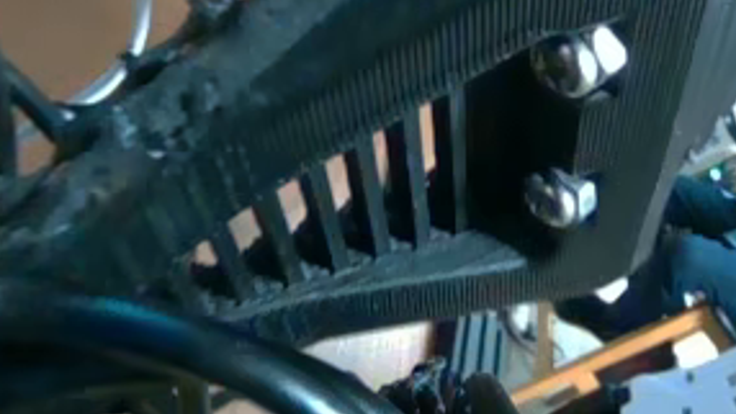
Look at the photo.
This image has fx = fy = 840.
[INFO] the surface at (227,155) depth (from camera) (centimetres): 6.6
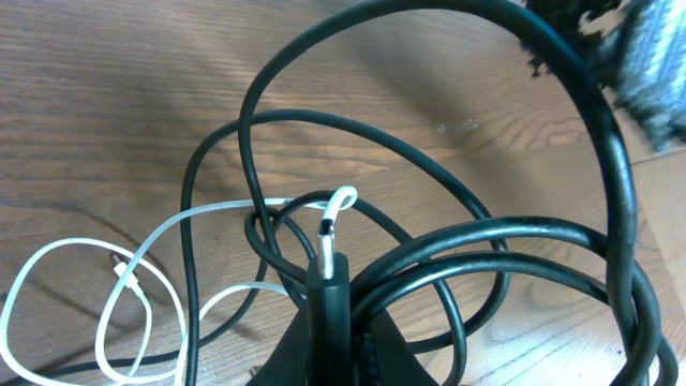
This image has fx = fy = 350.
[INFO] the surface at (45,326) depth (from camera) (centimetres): 20.8
